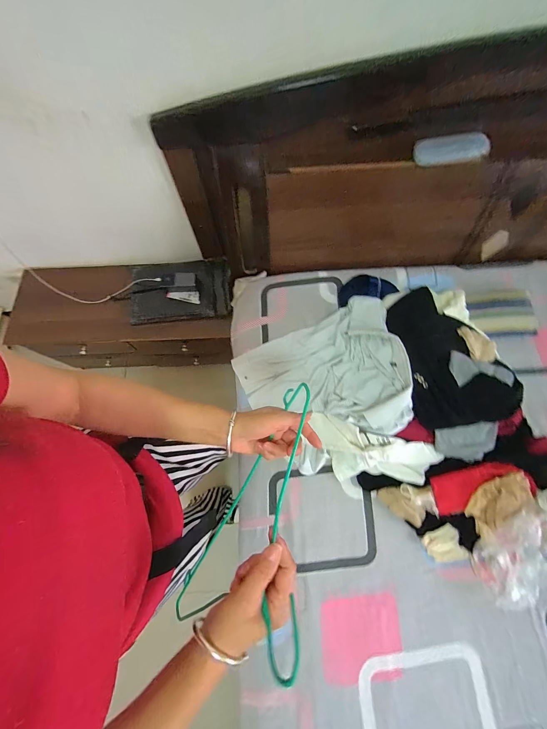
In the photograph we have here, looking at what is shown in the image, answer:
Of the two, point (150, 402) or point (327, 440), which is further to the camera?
point (327, 440)

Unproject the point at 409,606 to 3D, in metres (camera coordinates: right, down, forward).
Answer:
(0.350, 0.625, 0.714)

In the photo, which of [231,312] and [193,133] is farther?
[231,312]

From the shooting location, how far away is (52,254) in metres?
1.007

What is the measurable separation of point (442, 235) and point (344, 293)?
34.7 centimetres

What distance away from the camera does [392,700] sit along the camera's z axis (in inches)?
25.07

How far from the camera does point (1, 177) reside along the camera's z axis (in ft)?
2.562

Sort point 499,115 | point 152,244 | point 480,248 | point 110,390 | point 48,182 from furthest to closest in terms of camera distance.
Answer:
point 152,244 > point 480,248 > point 48,182 > point 499,115 > point 110,390

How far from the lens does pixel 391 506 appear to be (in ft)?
2.427

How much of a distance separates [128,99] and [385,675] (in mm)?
1434

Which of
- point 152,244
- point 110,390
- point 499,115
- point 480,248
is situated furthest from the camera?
point 152,244

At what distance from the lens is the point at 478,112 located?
25.42 inches

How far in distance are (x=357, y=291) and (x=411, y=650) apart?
3.202 feet

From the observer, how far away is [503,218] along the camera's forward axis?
82.2 cm

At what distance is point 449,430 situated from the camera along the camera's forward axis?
719mm

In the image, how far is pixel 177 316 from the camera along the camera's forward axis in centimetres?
102.2

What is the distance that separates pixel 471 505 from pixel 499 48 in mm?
990

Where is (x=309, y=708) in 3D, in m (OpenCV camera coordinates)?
(0.080, 0.774, 0.622)

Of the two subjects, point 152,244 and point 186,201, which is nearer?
point 186,201

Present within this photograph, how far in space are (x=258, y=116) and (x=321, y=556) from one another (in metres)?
1.088

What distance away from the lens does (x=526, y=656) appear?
633 millimetres

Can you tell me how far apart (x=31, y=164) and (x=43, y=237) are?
0.254 m

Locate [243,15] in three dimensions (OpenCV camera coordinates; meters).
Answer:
(-0.045, -0.528, 0.418)
